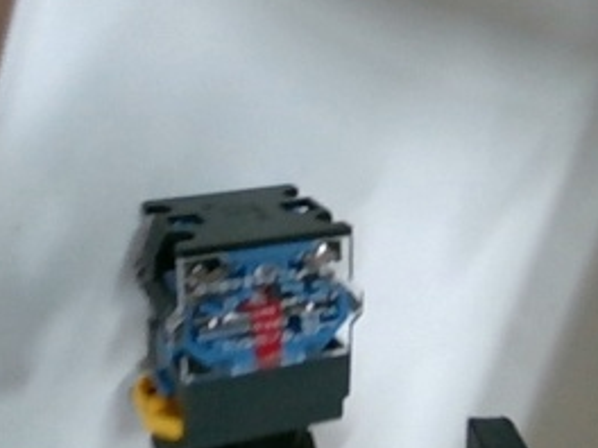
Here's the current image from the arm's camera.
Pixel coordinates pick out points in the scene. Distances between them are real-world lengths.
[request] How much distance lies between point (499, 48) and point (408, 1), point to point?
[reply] 25 millimetres
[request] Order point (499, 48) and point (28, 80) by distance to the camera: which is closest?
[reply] point (28, 80)
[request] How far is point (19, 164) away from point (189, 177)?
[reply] 34 millimetres
